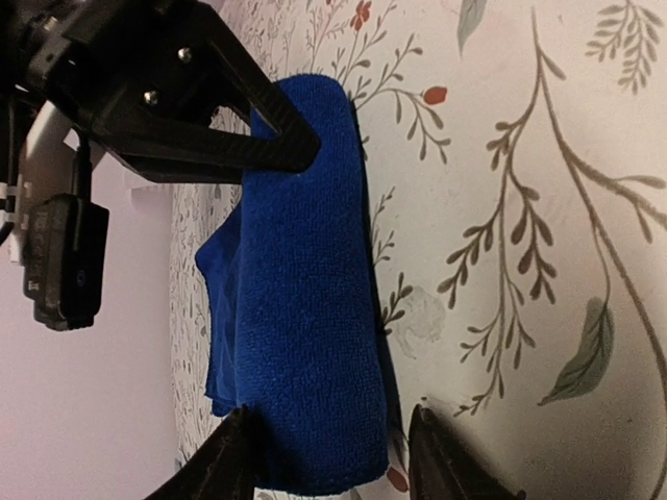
Point (402, 200) is how far from the camera, in cm?
11.9cm.
Camera-to-point (513, 406) range, in cm?
7.6cm.
Checking: how far is point (364, 214) from my camera right now, in cm?
13.6cm.
What's the distance to point (440, 233) from the camera position, in cm?
10.4cm.
How far does the camera sit from point (583, 27), in cm?
6.3cm.
